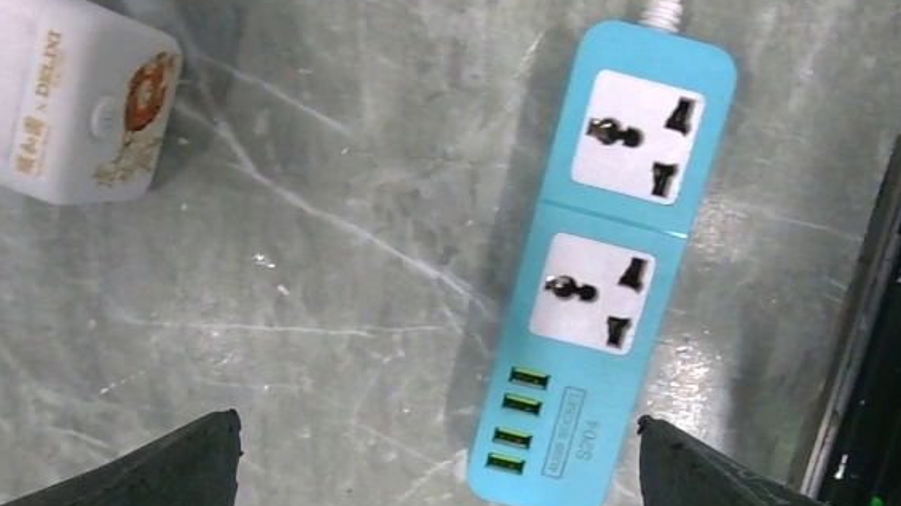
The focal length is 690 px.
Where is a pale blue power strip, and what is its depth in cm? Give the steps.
Position in the image: (565, 387)
Opposite edges: (524, 251), (670, 291)
Size in pixels = √((670 − 524)² + (291 − 251)²) = 151 px
Physical size ≈ 4.9 cm
Distance = focal length × physical size / size in pixels = 690 × 4.9 / 151 = 22.4 cm
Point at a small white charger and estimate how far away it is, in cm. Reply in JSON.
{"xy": [24, 83], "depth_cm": 18.4}
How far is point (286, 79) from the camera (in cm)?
23.7
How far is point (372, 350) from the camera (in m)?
0.259
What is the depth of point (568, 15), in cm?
22.9
